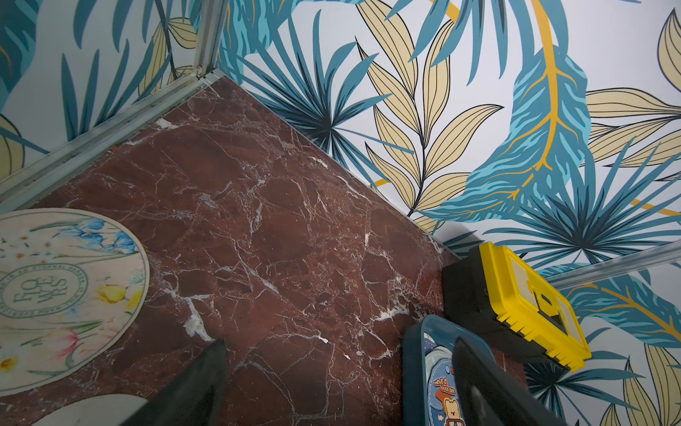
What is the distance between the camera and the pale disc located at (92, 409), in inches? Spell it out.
nine inches

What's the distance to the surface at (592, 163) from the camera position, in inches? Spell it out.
twenty-two inches

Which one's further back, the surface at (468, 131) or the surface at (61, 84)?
the surface at (468, 131)

